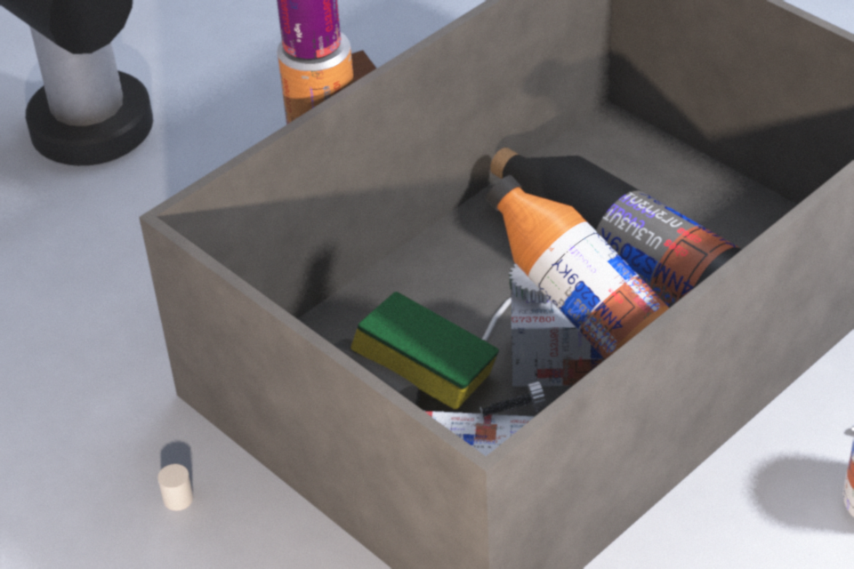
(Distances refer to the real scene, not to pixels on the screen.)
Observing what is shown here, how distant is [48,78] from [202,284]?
18.99 inches

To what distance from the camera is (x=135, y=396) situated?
5.264ft

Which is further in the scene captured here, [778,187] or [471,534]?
[778,187]

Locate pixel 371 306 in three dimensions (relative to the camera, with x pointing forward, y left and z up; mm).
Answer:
(1671, 53, -21)

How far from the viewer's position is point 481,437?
1.459 meters

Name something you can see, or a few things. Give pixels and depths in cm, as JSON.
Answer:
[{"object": "bolt", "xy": [522, 400], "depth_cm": 147.2}, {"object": "sponge", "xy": [425, 348], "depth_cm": 155.1}]

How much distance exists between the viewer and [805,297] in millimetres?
1505

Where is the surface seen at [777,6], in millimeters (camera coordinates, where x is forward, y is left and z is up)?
(1625, -327, 259)

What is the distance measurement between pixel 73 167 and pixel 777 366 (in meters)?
0.774

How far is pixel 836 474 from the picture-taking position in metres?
1.503

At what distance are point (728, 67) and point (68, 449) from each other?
73.2 cm

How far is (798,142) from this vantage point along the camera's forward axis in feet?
5.581

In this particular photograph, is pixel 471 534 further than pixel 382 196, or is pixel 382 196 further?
pixel 382 196

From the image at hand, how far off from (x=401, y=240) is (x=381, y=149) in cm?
12.8

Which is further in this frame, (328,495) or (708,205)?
(708,205)

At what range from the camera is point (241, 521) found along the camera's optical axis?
4.902 ft

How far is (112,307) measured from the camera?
66.54 inches

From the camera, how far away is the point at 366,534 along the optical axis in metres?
1.453
